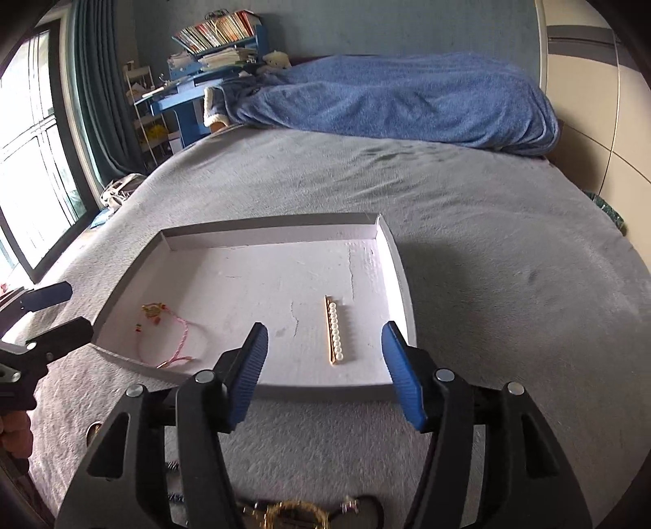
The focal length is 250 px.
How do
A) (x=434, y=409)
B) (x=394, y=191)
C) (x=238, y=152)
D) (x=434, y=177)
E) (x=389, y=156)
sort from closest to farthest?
(x=434, y=409) < (x=394, y=191) < (x=434, y=177) < (x=389, y=156) < (x=238, y=152)

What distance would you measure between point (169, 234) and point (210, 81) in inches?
50.96

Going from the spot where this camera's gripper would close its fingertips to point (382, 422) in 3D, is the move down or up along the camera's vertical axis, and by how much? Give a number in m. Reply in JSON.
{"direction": "down", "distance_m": 0.070}

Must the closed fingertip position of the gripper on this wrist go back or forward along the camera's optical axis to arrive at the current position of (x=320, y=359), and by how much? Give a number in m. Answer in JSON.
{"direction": "forward", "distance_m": 0.056}

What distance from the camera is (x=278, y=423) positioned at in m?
0.149

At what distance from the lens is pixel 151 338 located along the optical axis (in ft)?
0.662

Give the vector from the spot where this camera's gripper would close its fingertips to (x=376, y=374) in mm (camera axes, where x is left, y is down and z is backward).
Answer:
(-39, 43, -43)

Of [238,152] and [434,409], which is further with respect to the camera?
[238,152]

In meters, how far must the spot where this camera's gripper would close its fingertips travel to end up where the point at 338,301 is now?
0.098

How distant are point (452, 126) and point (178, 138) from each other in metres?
1.878

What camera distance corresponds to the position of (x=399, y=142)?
0.665 metres

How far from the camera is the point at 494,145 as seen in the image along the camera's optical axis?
60.1 cm

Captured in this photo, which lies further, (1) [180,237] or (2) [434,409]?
(1) [180,237]

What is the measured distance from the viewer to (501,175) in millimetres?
461

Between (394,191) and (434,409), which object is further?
(394,191)

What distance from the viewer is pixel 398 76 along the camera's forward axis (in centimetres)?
73.7

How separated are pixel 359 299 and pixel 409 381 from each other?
152 mm

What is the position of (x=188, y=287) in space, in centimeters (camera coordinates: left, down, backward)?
(15.2, 2.2, -25.5)

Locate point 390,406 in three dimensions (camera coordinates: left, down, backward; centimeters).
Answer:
(-4.8, 9.8, -15.3)

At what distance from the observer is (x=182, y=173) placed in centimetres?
54.5

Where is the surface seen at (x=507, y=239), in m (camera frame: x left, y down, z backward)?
(-0.260, -0.039, -0.281)

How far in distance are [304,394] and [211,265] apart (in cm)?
20.0

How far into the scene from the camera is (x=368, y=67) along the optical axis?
78.6 cm

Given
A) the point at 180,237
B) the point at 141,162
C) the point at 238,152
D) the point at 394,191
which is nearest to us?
the point at 180,237

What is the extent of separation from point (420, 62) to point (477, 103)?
368 mm

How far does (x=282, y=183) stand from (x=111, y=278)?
34.1 centimetres

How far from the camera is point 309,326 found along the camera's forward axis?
209 mm
